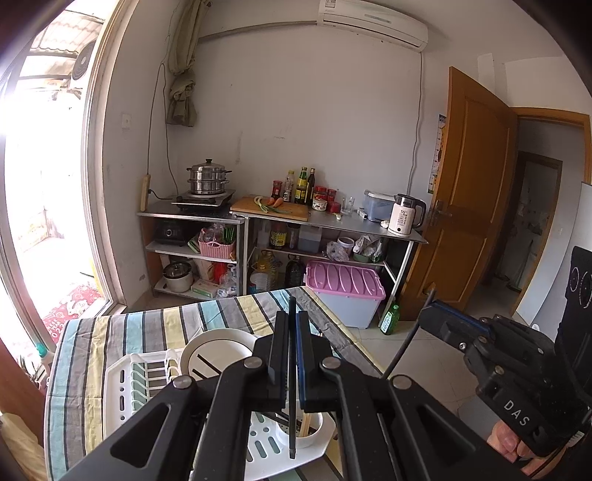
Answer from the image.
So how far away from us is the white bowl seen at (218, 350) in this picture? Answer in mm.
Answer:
364 mm
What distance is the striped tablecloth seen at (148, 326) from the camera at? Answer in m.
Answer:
0.447 m
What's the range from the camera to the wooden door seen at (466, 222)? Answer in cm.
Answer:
125.9 cm
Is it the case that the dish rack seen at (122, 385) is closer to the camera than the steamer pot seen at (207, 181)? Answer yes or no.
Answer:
Yes
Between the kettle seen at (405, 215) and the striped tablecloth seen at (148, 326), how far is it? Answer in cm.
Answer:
130.8 cm
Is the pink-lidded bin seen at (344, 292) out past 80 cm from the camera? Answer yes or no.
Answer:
Yes
